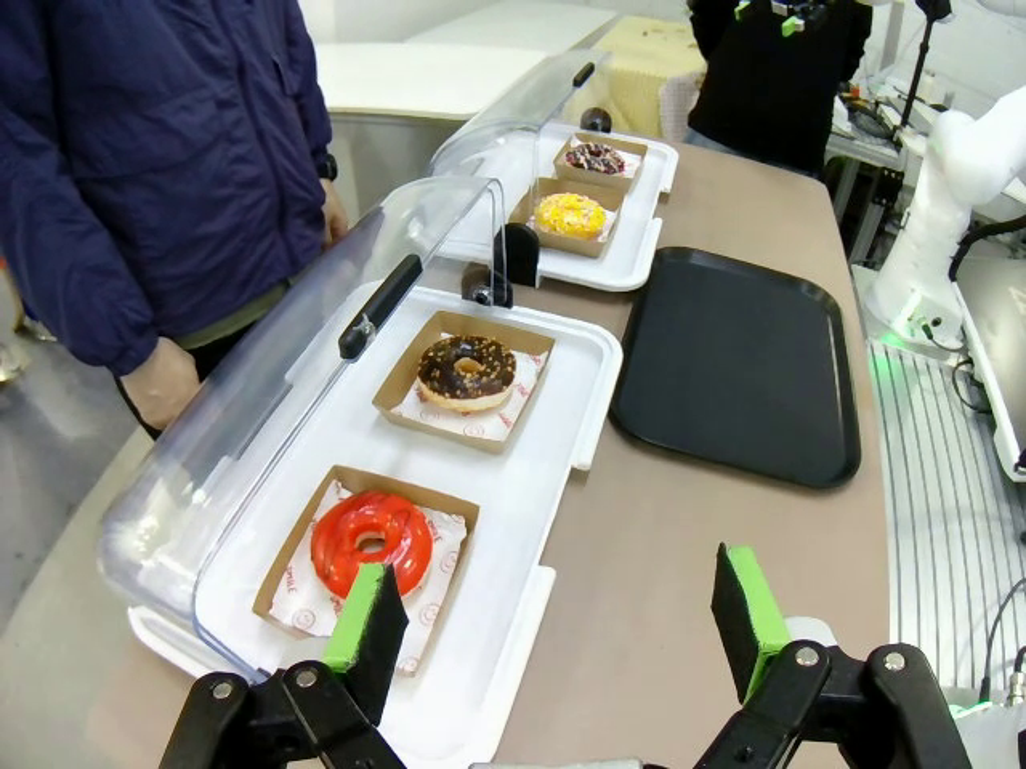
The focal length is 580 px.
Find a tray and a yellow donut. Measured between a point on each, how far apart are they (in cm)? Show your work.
Tray: pixel (735, 380), depth ~ 58.7 cm
Yellow donut: pixel (571, 215), depth ~ 73.3 cm
Gap across the image ~ 27.0 cm
Depth gap = 73.3 - 58.7 = 14.6 cm
Distance = sqrt(gap across the image**2 + depth gap**2) = sqrt(27.0**2 + 14.6**2) = 30.7 cm
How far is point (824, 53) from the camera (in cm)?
86.5
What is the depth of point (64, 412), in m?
1.622
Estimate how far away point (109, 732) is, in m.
0.319
